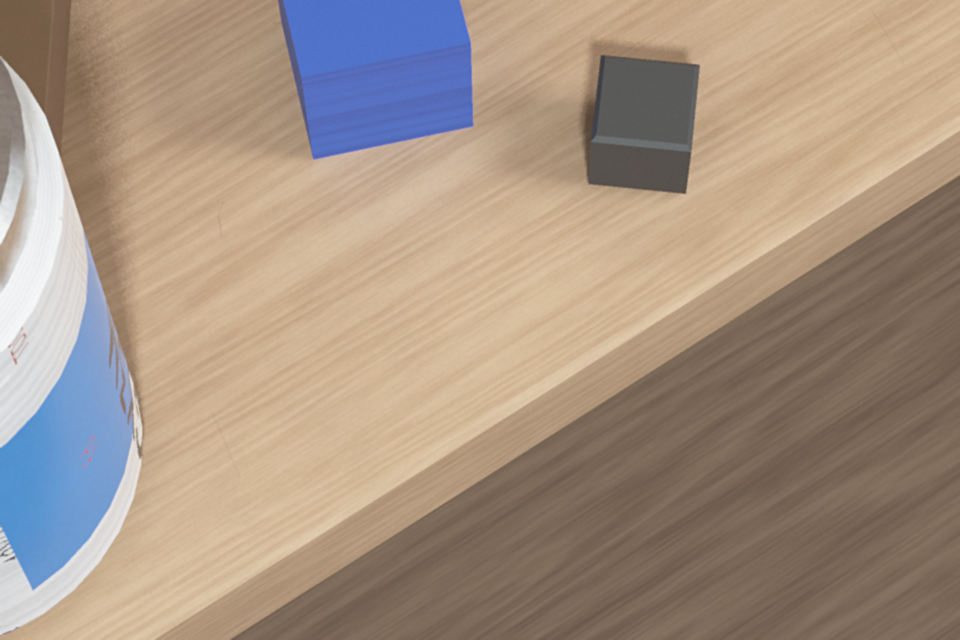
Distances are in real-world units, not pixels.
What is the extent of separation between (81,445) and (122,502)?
4.2cm

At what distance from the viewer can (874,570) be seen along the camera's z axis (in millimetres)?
1492

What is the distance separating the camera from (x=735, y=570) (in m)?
1.49

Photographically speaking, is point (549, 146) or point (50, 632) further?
point (549, 146)

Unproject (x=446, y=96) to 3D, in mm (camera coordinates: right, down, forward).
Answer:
(-7, -48, 569)

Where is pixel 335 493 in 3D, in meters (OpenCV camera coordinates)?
(-0.030, 0.036, 0.548)

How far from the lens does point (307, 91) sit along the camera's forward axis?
0.55 m

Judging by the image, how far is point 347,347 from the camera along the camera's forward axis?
0.56 metres

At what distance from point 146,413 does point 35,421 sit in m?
0.09

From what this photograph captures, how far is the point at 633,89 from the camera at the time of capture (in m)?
0.56

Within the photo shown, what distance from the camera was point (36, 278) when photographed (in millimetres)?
443

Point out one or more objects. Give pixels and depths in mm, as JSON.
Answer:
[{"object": "block", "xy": [643, 124], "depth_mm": 559}]

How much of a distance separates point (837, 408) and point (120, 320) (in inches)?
39.74

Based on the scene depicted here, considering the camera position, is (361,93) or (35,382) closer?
(35,382)

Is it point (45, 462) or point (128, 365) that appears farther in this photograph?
point (128, 365)

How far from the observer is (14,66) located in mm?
568

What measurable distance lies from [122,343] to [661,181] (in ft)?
0.39

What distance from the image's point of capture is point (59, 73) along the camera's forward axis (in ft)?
1.91
